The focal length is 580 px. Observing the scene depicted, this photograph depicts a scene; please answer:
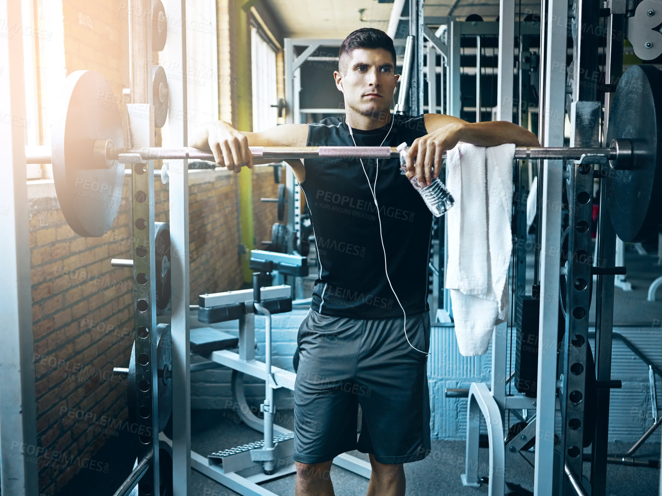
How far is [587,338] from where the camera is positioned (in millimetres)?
1522

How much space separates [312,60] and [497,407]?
4368 mm

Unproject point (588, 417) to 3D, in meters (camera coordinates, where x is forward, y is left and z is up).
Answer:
(1.67, -0.74, -0.49)

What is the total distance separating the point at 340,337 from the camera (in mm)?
1589

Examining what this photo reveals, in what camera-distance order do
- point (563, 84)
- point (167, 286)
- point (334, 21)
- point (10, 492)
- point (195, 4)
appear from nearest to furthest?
point (10, 492)
point (563, 84)
point (167, 286)
point (195, 4)
point (334, 21)

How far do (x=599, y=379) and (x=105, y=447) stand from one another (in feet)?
6.83

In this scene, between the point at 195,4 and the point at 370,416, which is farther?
the point at 195,4

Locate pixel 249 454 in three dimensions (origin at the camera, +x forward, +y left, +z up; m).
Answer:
(2.49, 0.35, -0.89)

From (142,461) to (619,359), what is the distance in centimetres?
217

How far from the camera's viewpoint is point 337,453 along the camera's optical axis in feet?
5.22

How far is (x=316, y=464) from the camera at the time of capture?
62.7 inches

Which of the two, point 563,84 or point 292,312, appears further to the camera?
point 292,312

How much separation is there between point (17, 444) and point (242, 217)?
15.9 ft

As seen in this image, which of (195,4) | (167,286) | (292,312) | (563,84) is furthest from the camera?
(195,4)

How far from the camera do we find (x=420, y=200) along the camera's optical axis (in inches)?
62.3

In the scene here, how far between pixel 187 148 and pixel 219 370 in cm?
190

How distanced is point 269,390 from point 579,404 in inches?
53.1

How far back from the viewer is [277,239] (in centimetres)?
380

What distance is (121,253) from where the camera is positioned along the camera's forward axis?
2715mm

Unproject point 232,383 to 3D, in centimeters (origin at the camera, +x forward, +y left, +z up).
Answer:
(300, 52, -71)

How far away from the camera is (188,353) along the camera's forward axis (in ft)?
5.78

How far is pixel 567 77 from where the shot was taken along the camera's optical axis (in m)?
2.42

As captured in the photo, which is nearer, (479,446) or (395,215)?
(395,215)
